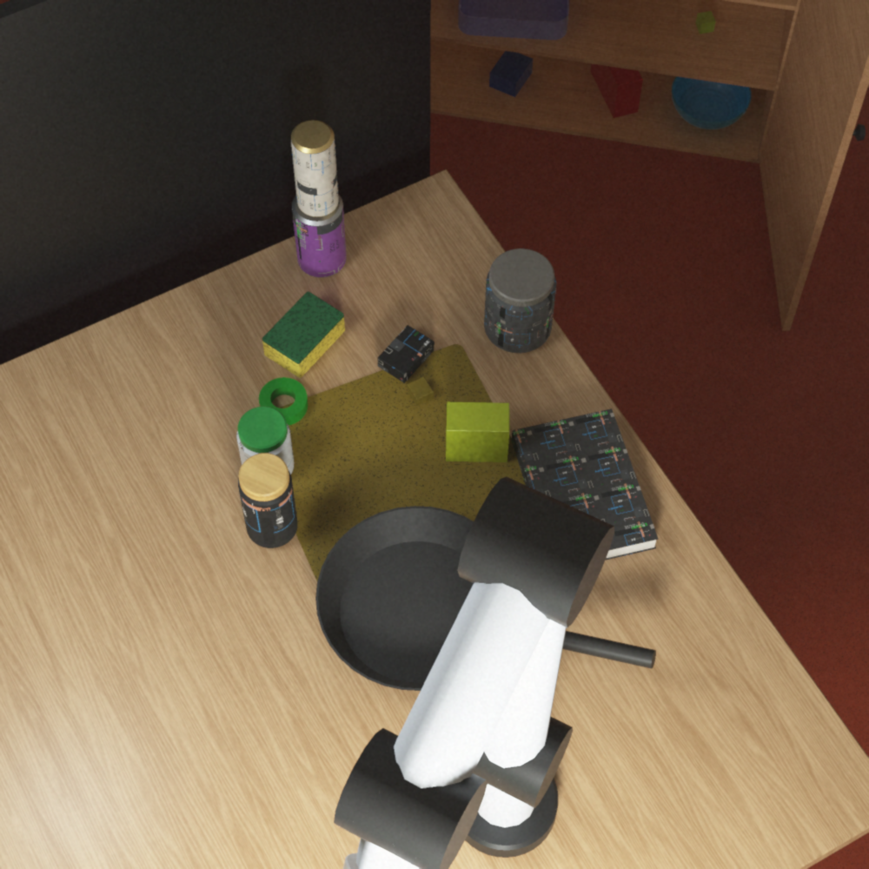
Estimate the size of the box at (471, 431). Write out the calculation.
True span ~ 7.6 cm
Opposite edges: (447, 431), (508, 432)
Span in the image = sqrt((508 - 447)**2 + (432 - 431)**2) = 61 px
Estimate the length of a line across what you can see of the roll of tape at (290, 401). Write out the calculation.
True span ~ 6.6 cm
Opposite edges: (265, 384), (306, 412)
Span in the image = sqrt((306 - 265)**2 + (412 - 384)**2) = 50 px
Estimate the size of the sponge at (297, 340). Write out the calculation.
True span ~ 10.3 cm
Opposite edges: (276, 363), (330, 305)
Span in the image = sqrt((330 - 276)**2 + (363 - 305)**2) = 79 px
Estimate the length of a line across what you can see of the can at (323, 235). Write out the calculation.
True span ~ 6.4 cm
Opposite edges: (295, 237), (344, 234)
Span in the image = sqrt((344 - 295)**2 + (237 - 234)**2) = 49 px
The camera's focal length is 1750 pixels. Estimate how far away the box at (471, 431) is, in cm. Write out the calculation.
Distance = focal length * true span / span in the image = 1750 * 7.6 / 61 = 218.0 cm
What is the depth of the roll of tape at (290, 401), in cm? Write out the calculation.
Distance = focal length * true span / span in the image = 1750 * 6.6 / 50 = 231.0 cm
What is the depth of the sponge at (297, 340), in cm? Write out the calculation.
Distance = focal length * true span / span in the image = 1750 * 10.3 / 79 = 228.2 cm
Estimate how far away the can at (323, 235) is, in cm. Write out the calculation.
Distance = focal length * true span / span in the image = 1750 * 6.4 / 49 = 228.6 cm
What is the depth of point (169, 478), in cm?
219.6
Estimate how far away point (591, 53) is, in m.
3.311
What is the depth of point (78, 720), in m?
2.032
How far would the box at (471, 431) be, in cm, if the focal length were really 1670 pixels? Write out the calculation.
Distance = focal length * true span / span in the image = 1670 * 7.6 / 61 = 208.1 cm
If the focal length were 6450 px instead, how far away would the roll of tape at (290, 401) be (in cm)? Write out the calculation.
Distance = focal length * true span / span in the image = 6450 * 6.6 / 50 = 851.4 cm
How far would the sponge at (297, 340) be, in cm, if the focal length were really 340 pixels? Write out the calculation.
Distance = focal length * true span / span in the image = 340 * 10.3 / 79 = 44.3 cm
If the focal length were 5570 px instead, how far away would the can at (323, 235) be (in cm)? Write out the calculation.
Distance = focal length * true span / span in the image = 5570 * 6.4 / 49 = 727.5 cm
